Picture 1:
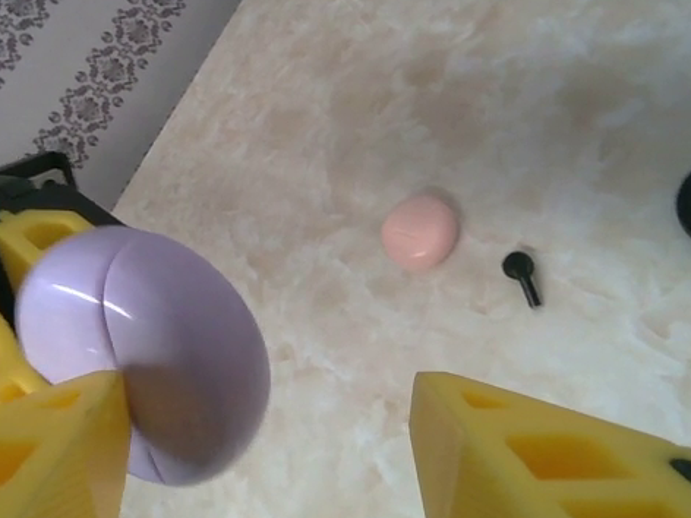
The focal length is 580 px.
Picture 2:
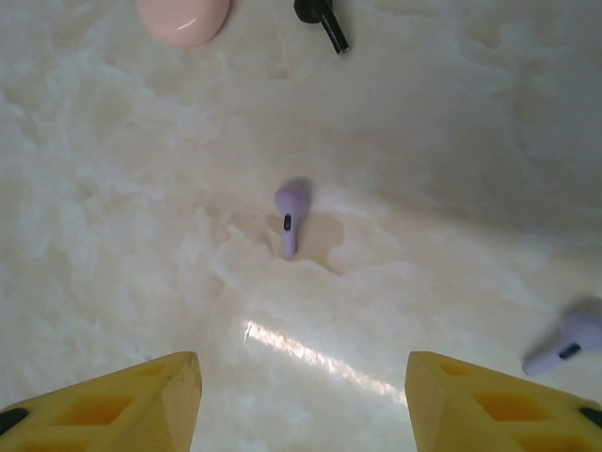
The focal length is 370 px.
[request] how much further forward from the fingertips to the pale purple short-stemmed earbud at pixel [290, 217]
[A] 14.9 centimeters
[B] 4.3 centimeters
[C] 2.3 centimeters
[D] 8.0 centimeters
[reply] D
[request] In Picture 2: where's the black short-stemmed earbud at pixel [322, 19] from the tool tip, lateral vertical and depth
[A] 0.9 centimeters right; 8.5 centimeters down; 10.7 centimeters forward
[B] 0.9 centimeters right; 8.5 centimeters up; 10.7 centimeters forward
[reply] B
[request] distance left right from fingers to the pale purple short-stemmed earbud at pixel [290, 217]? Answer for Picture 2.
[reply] 0.5 centimeters left
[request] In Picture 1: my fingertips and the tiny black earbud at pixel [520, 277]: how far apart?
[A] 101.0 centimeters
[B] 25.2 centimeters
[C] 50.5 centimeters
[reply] B
